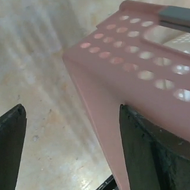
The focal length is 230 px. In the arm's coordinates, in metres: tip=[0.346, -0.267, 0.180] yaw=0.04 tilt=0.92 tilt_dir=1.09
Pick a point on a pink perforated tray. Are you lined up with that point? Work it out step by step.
Pink perforated tray: pixel (163, 88)
Where the gripper would land, going straight down: (3, 85)
Error right in the picture ≈ 0.042 m
Error up in the picture ≈ 0.016 m
Picture right, in the arm's axes = (cos(yaw), sin(yaw)) = (cos(0.04), sin(0.04)) = (0.999, 0.040)
Picture up, in the arm's axes = (-sin(yaw), cos(yaw)) = (-0.040, 0.999)
Move = error right × picture right + error up × picture up = 0.042 × (0.999, 0.040) + 0.016 × (-0.040, 0.999) = (0.041, 0.018) m
New position = tip + move = (0.346, -0.267) + (0.041, 0.018) = (0.387, -0.249) m
Length of the move = √(0.041² + 0.018²) = 0.045 m
Lined up (within 0.02 m)? 0.045 ≥ 0.02, so no
